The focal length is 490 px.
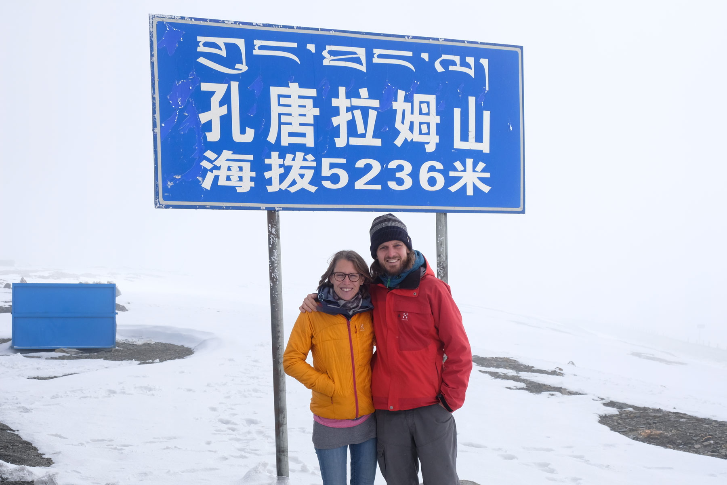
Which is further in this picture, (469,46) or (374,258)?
(469,46)

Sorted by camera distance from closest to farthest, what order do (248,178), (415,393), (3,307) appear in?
(415,393), (248,178), (3,307)

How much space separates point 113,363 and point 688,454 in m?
8.09

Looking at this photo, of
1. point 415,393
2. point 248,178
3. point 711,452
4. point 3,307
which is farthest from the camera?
point 3,307

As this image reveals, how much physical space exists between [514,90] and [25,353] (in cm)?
931

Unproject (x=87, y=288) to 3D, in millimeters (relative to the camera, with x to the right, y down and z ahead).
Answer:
(-5115, 856, 8984)

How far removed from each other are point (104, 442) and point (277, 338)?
7.31 ft

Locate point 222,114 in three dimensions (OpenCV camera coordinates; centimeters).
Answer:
(-92, -84, 318)

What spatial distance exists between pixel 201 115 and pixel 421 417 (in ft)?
7.49

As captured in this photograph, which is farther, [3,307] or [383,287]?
[3,307]

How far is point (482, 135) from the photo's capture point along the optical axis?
11.6 ft

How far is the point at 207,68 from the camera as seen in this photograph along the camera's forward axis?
3158mm

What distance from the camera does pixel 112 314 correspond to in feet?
29.8

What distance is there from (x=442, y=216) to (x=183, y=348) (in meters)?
8.51

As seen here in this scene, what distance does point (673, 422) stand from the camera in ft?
18.5

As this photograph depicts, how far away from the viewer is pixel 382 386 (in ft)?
7.57

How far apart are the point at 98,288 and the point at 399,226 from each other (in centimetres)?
842

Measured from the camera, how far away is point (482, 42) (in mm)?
3520

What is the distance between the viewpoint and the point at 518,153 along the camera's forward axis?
11.8 ft

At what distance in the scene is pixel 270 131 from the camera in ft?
10.5

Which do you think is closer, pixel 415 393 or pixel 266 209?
pixel 415 393

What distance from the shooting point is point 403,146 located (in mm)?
3387

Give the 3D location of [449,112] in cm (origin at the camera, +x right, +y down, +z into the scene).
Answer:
(61, -92, 346)
